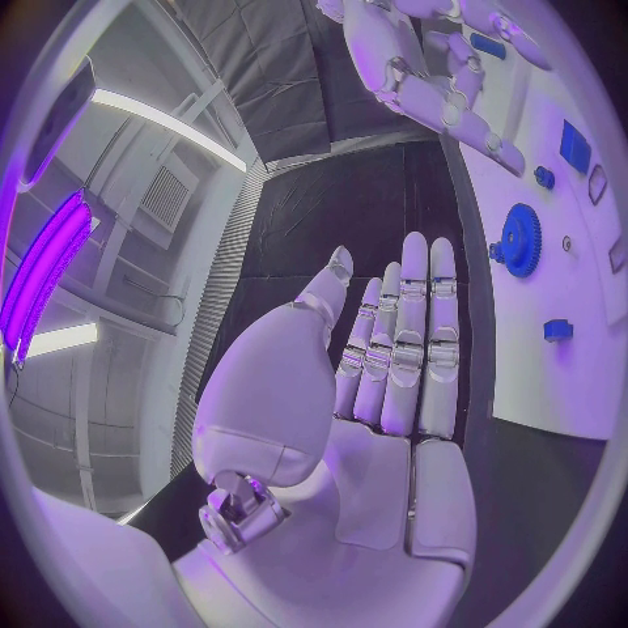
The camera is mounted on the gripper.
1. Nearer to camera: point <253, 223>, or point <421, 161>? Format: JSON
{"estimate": "point <421, 161>"}
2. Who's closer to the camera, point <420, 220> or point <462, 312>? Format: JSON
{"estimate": "point <462, 312>"}
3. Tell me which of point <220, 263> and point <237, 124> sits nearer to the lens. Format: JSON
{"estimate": "point <220, 263>"}
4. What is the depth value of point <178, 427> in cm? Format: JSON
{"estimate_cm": 106.9}
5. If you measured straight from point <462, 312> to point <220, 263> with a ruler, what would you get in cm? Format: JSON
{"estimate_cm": 163.5}
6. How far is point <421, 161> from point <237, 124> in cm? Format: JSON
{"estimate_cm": 272.2}
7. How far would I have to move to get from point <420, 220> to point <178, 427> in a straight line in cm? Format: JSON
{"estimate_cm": 192.2}
